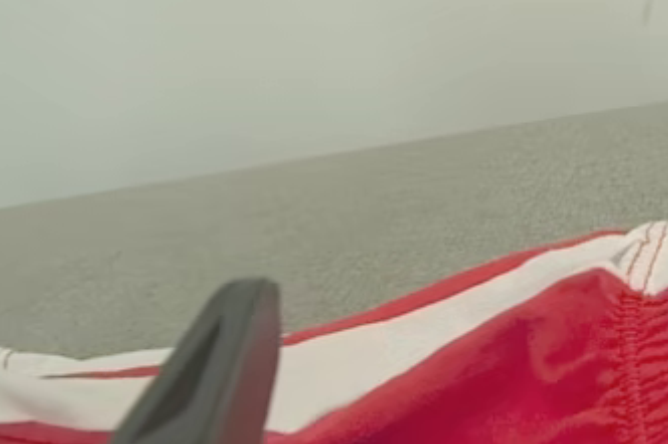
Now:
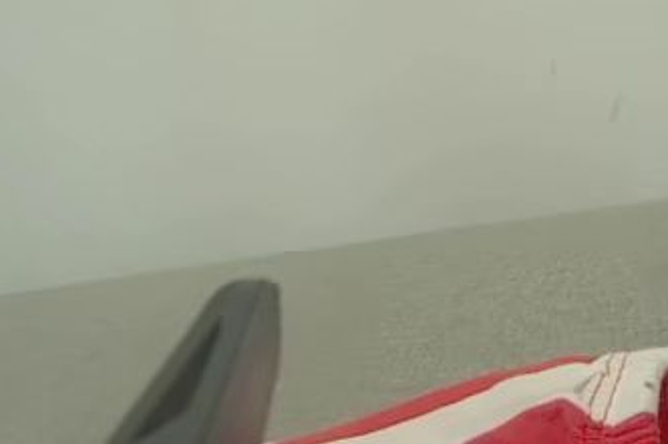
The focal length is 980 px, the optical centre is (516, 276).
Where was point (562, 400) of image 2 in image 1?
[598, 270]
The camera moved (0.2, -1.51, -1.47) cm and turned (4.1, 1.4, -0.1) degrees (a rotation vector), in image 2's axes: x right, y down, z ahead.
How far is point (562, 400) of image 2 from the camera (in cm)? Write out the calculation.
In image 1: (598, 270)
Lens distortion: small
Corrected for the turn = (598, 270) rotated by (-4.1, -1.4, 0.1) degrees = (574, 340)
Shift in y = 340 - 400 = -60 px
Pixels from centre = 340 - 276 = 64 px
Depth = (focal length * move down - pixels from centre * move ahead) / shift = (980 * (-1.51) - 64 * (-1.47)) / (-60) = (-1479.8 - (-94.08)) / (-60) = -1385.72 / (-60) = 23.1 cm
